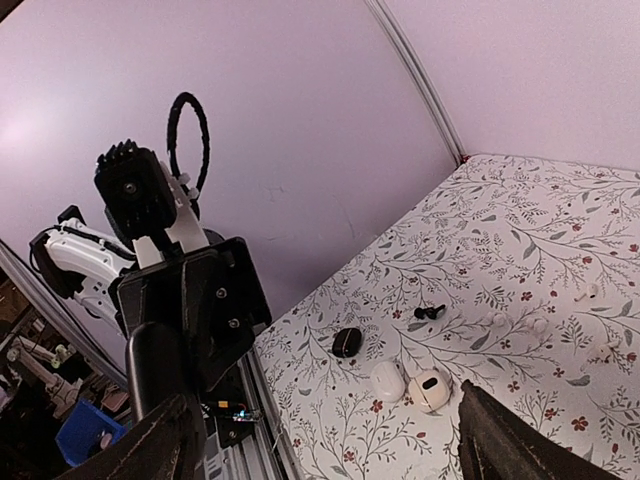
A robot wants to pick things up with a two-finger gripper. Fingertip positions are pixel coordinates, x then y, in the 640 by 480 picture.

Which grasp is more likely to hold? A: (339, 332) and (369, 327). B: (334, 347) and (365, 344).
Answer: B

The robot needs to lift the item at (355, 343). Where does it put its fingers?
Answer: [[328, 348], [372, 341]]

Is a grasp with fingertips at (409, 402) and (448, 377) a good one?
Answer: Yes

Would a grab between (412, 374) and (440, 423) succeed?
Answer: Yes

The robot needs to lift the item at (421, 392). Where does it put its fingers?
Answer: [[408, 407], [454, 379]]

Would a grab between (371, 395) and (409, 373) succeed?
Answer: Yes

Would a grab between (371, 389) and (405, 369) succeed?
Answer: Yes

